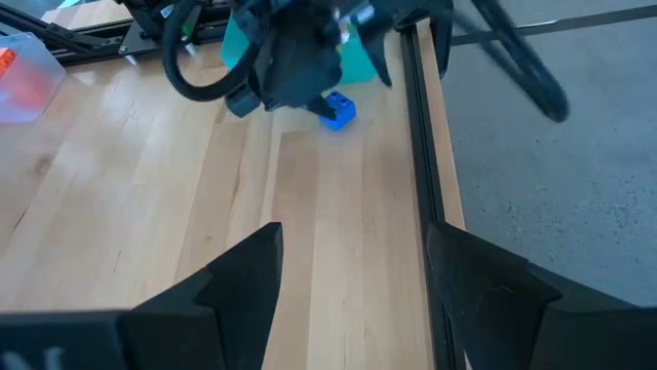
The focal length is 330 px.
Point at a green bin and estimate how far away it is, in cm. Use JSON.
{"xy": [353, 57], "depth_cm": 37.0}
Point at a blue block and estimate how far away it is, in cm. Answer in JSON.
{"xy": [337, 109], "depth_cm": 36.6}
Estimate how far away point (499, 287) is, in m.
0.07
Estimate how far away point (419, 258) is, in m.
0.29
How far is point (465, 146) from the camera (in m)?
1.21
